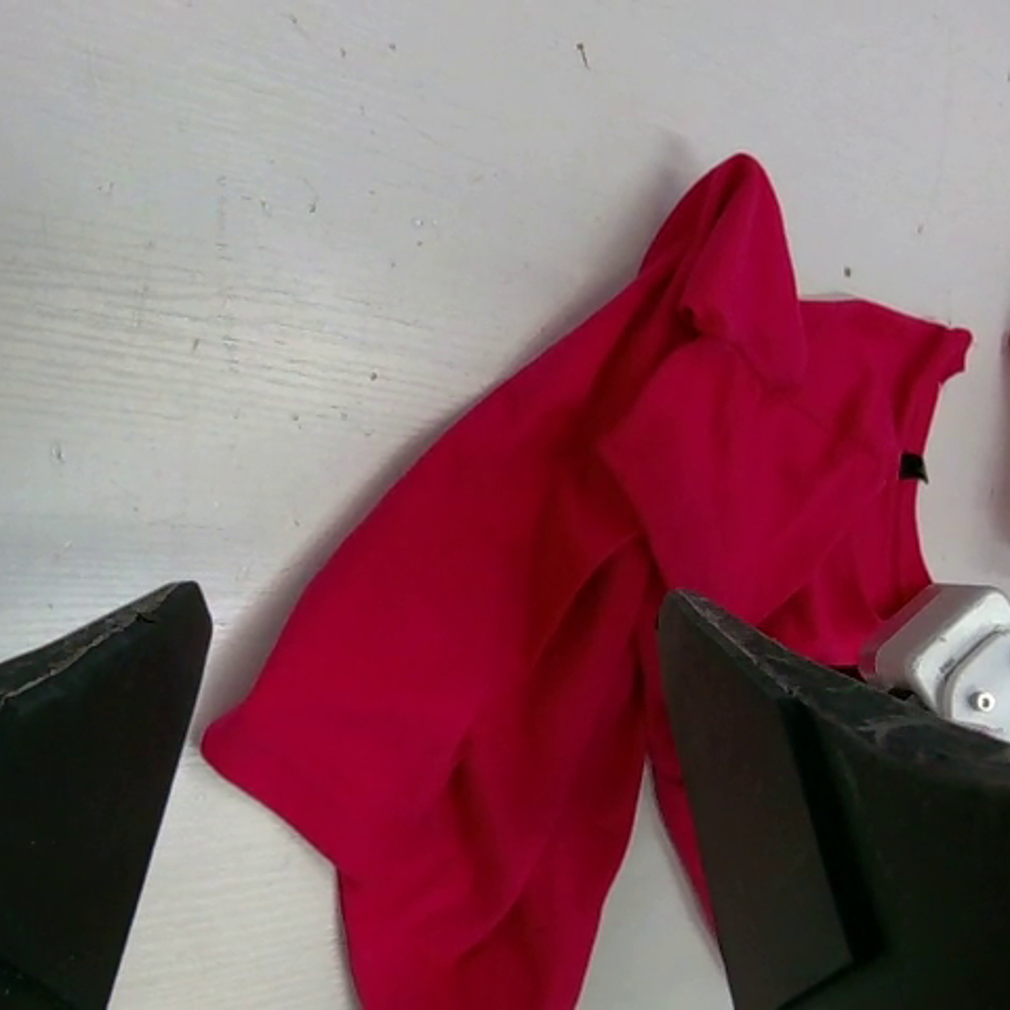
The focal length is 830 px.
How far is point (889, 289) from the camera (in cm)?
47.2
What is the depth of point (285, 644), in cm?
28.6
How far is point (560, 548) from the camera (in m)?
0.343
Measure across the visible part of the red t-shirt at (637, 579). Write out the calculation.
True size ≈ 40.5 cm
Edge pixels: (347, 936), (863, 303)
Size in the image = √((863 − 347)² + (936 − 303)²) = 817 px
